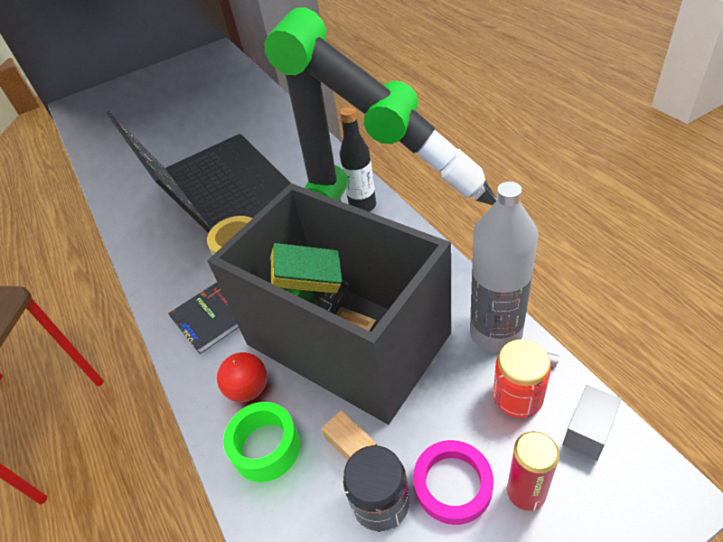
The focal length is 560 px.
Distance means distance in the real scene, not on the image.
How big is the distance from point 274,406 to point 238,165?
2.269ft

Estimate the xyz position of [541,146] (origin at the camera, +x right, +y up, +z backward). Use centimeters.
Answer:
(76.8, 52.9, -239.4)

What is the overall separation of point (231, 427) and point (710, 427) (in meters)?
1.324

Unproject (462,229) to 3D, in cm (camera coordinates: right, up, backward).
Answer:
(38.0, 15.5, -211.8)

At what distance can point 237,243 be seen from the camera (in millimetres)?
861

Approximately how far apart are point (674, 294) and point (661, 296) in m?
0.045

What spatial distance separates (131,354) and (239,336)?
107.2 cm

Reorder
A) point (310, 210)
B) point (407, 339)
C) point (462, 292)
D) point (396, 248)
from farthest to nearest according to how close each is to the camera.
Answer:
point (462, 292) > point (310, 210) > point (396, 248) > point (407, 339)

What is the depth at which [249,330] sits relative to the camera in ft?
3.075

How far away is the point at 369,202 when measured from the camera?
1180 mm

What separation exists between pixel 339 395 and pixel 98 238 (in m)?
1.818

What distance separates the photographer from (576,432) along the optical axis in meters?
0.766

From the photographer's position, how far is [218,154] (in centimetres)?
138.9

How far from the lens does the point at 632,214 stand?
2.065 meters

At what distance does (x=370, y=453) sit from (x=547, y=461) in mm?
218

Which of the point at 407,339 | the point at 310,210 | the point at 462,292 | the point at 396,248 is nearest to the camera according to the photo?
the point at 407,339

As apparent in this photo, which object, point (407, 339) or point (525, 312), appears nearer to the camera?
point (407, 339)

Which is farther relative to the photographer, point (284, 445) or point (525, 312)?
point (525, 312)

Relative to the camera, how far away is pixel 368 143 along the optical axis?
2564mm

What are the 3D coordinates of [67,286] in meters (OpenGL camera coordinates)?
(-1.136, -0.061, -2.172)

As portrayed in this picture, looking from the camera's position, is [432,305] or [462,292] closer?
[432,305]

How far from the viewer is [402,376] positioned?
0.835 meters

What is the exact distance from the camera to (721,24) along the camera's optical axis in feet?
6.765
